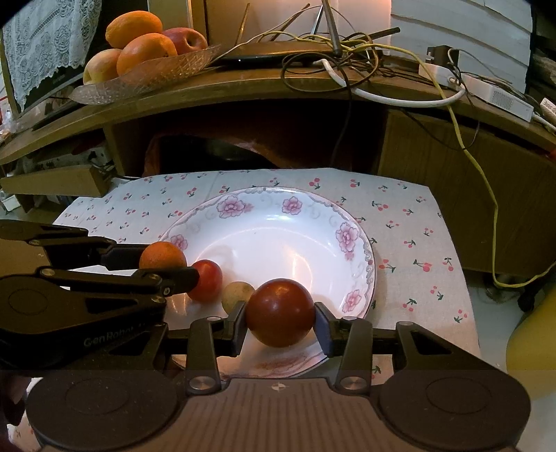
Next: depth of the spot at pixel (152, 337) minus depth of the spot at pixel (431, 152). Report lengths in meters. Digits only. -0.183
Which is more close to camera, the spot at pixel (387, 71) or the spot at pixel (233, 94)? spot at pixel (233, 94)
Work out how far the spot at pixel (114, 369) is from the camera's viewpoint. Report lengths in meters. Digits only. 0.053
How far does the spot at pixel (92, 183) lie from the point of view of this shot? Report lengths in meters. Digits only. 0.322
